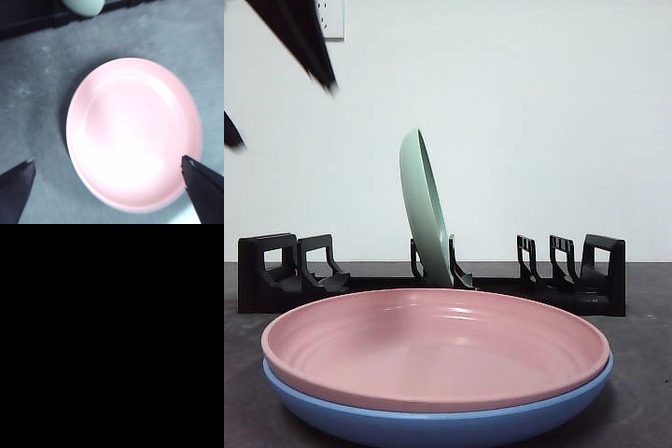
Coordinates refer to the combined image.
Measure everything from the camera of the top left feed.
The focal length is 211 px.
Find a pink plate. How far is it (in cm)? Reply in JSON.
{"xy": [133, 133], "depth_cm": 30.9}
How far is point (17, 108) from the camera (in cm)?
26.8
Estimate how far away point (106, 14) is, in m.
0.338
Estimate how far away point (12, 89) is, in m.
0.270
